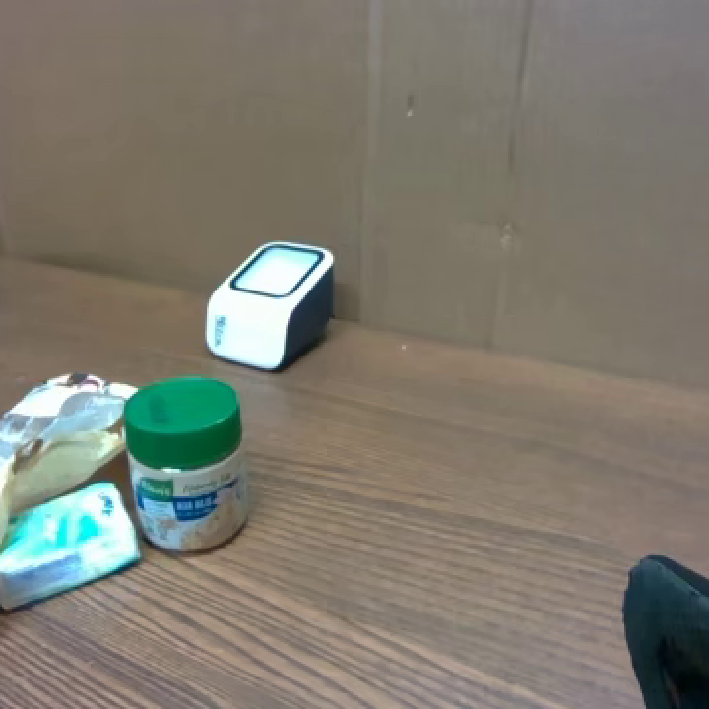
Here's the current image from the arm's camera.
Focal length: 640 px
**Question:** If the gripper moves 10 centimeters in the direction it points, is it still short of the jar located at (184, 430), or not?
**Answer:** Yes

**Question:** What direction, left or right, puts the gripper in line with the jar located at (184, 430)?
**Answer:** Left

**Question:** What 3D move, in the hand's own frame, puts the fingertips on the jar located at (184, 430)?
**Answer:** Left: 7.5 centimeters, down: 10.9 centimeters, forward: 22.1 centimeters

